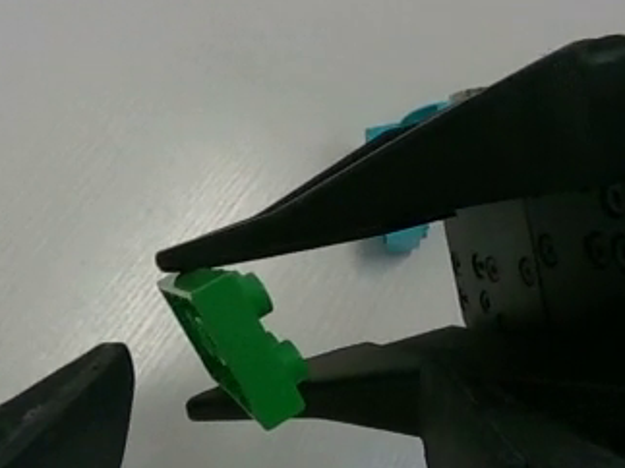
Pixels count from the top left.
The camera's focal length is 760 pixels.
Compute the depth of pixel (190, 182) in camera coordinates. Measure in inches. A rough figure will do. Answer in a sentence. Pixel (190, 182) appears at a camera distance of 15 inches.
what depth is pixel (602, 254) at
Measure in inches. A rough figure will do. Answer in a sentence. The scene depth at pixel (602, 254) is 6 inches.
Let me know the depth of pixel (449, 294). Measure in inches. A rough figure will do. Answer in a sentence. The range from the camera to pixel (449, 294) is 17 inches.
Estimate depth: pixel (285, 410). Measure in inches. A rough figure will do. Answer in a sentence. Pixel (285, 410) is at a depth of 6 inches.
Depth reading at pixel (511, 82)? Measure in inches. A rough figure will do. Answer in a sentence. Judging by eye, pixel (511, 82) is 5 inches from the camera.
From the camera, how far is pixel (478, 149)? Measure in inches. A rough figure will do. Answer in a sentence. The camera is separated from pixel (478, 149) by 5 inches.
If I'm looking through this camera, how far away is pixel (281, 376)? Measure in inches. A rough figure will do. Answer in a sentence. The camera sees pixel (281, 376) at a depth of 6 inches.
